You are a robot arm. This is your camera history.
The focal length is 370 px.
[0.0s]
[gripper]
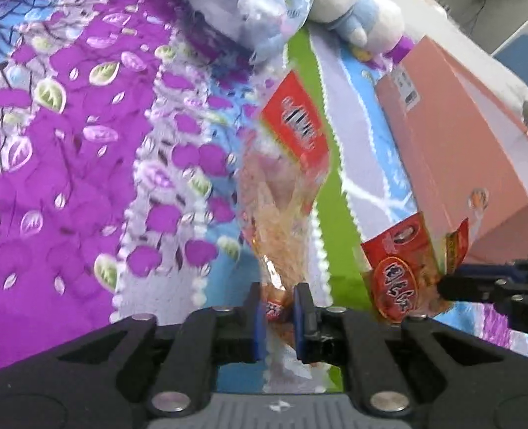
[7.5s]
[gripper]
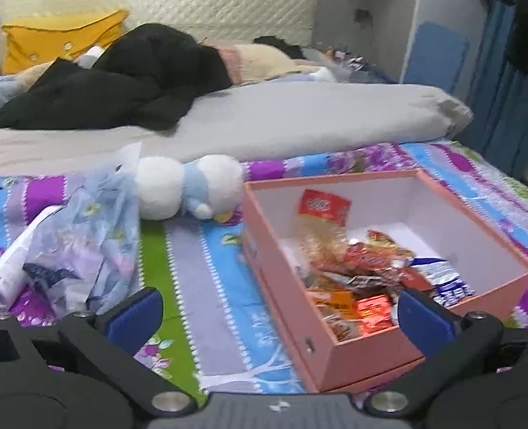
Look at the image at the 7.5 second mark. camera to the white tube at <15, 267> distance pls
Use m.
0.438
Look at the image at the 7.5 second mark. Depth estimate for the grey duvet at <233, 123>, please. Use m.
0.889
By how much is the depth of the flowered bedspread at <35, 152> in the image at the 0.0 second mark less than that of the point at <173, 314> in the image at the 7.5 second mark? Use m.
0.288
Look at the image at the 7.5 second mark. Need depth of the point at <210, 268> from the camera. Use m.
0.549
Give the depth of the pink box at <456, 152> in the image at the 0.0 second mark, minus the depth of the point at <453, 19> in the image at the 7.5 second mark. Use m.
-1.526
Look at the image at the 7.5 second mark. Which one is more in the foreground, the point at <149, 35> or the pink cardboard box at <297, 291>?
pink cardboard box at <297, 291>
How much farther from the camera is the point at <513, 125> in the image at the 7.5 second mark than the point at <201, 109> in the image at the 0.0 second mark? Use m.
1.765
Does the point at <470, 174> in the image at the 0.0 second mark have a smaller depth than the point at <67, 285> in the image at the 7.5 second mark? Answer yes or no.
yes
